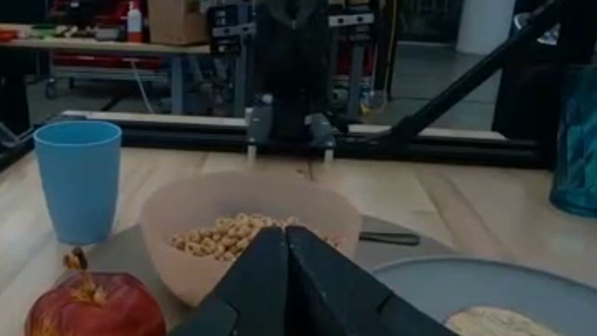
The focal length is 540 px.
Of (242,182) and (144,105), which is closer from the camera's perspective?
(242,182)

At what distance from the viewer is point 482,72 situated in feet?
2.420

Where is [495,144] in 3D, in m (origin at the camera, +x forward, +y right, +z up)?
(0.819, 0.286, 0.034)

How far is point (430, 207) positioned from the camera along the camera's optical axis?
2.074 ft

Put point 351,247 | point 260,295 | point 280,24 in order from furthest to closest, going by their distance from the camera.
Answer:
point 280,24 → point 351,247 → point 260,295

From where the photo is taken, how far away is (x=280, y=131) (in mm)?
761

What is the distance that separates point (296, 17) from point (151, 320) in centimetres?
37.7

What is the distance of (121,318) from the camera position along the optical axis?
0.888 feet

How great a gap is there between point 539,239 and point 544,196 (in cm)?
13.6

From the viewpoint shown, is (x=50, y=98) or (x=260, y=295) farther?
(x=50, y=98)

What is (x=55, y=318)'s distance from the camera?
10.25 inches

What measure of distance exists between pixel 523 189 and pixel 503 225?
129mm

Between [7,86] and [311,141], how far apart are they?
2.673m

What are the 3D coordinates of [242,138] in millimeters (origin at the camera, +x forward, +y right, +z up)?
(782, -84, 44)

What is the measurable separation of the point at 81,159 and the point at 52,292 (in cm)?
19.3

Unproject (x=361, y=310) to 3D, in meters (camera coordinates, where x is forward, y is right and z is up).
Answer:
(0.072, 0.008, -0.019)

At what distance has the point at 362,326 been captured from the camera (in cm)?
6.7

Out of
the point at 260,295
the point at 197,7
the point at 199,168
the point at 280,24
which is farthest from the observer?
the point at 197,7

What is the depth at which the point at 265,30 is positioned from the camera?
22.43 inches

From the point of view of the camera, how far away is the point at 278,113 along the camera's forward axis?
75.8 centimetres

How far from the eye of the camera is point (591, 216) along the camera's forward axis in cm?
64.2

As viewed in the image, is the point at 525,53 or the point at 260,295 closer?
the point at 260,295
